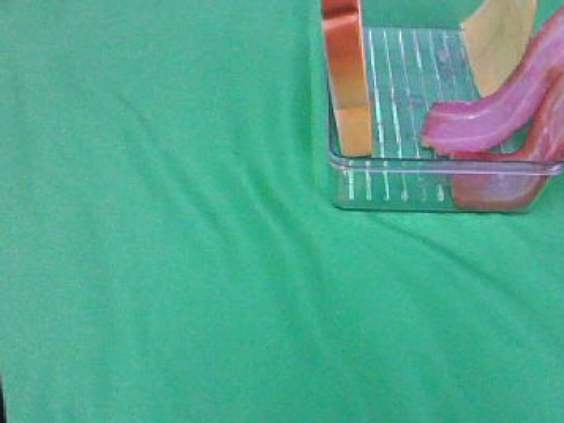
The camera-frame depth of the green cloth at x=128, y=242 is 44.3 centimetres.
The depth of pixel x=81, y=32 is 55.6 centimetres.
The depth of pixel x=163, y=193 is 46.6 centimetres.
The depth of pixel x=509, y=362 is 40.1 centimetres.
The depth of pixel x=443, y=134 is 49.1 centimetres.
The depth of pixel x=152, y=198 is 46.4 centimetres.
